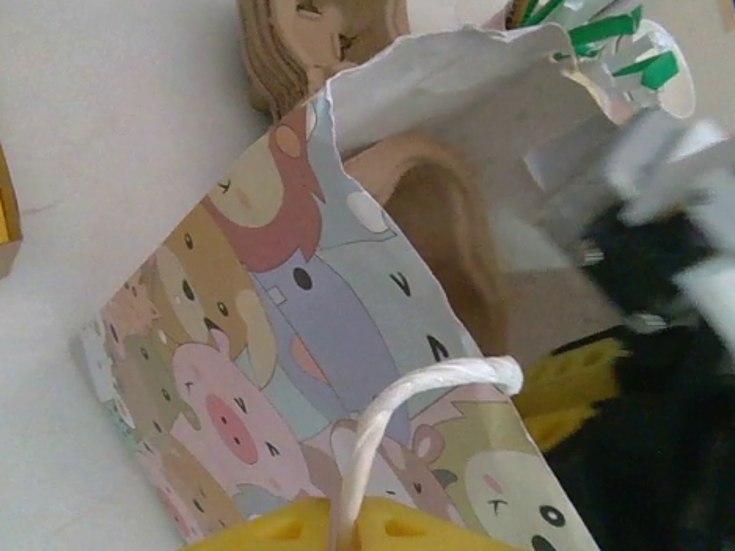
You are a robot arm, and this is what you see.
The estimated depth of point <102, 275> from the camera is 13 inches.
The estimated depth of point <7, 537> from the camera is 11 inches.
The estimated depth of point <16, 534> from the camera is 11 inches.
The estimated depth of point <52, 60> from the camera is 14 inches.
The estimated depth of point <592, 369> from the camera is 7 inches.
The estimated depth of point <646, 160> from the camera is 5 inches.
